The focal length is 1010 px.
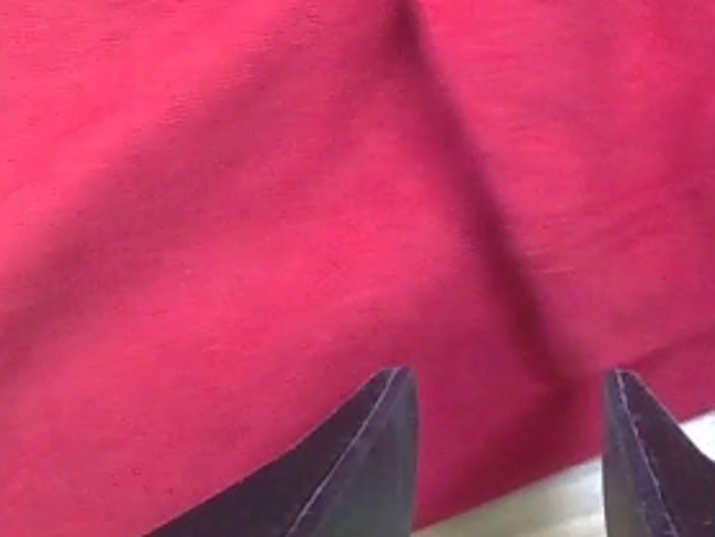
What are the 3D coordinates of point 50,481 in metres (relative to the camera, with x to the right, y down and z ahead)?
(-0.049, 0.035, 0.174)

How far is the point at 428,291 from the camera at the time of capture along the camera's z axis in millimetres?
170

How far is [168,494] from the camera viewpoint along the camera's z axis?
6.81 inches

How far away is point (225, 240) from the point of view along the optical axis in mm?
171

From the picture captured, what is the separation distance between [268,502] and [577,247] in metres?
0.088

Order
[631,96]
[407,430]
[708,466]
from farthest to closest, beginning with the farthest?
[631,96], [407,430], [708,466]

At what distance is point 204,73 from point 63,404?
58 millimetres

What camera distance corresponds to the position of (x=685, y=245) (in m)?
0.167

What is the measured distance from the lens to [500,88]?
16.7cm

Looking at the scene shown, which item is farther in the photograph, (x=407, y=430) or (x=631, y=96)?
(x=631, y=96)

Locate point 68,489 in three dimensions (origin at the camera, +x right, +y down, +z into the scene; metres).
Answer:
(-0.046, 0.036, 0.174)

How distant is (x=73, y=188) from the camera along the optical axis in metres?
0.172

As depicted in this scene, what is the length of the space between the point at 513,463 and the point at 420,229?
4.3 cm

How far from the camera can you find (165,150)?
170 mm

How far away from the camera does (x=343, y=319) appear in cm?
17.1

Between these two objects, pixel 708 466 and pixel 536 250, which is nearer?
pixel 708 466

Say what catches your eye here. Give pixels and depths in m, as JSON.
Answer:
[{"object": "red cloth", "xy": [492, 29], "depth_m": 0.167}]
